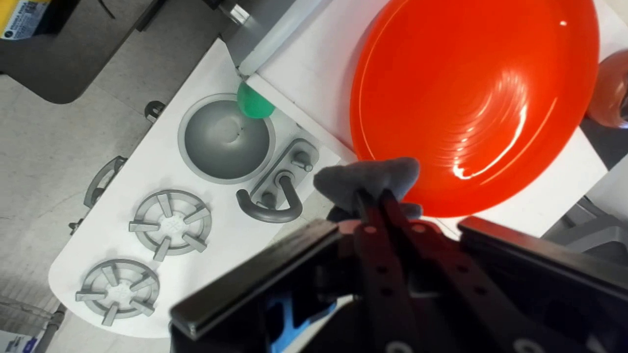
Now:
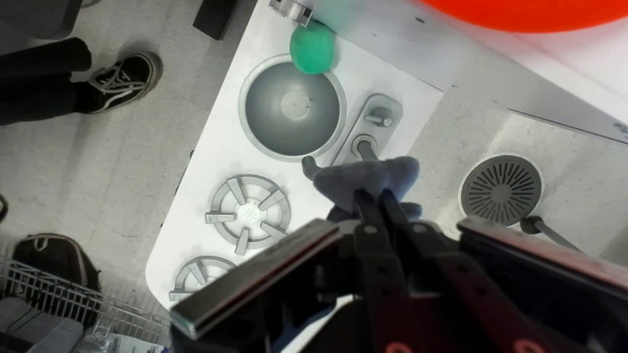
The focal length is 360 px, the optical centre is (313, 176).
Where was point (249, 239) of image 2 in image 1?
[169, 247]
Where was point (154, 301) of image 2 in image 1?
[19, 287]
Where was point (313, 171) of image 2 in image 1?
[250, 208]
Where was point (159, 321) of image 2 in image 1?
[29, 311]
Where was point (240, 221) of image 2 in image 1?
[162, 231]
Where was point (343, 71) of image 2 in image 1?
[276, 116]
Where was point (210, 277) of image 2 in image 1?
[122, 279]
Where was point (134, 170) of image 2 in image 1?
[14, 147]
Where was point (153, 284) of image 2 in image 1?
[57, 284]
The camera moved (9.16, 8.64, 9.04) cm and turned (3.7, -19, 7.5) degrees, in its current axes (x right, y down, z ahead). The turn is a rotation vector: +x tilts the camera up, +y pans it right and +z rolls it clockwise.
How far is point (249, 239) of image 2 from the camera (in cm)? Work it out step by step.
Same point in image 1: (169, 247)
Lens distortion: small
With the camera's turn undone = (169, 247) rotated by (-3.7, 19, -7.5) degrees = (305, 276)
Disparity in x = 305 − 249 = 56 px
Pixels from centre = 305 − 313 = -8 px
Depth = (focal length × move right − pixels from centre × move ahead) / disparity = (360 × 9.16 − (-8) × 9.04) / 56 = (3297.6 − (-72.32)) / 56 = 3369.92 / 56 = 60.2 cm
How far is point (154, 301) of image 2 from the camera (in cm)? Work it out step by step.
Same point in image 1: (19, 287)
Lens distortion: small
With the camera's turn undone = (19, 287) rotated by (-3.7, 19, -7.5) degrees = (191, 316)
Disparity in x = 191 − 154 = 37 px
Pixels from centre = 191 − 313 = -122 px
Depth = (focal length × move right − pixels from centre × move ahead) / disparity = (360 × 9.16 − (-122) × 9.04) / 37 = (3297.6 − (-1102.88)) / 37 = 4400.48 / 37 = 118.9 cm
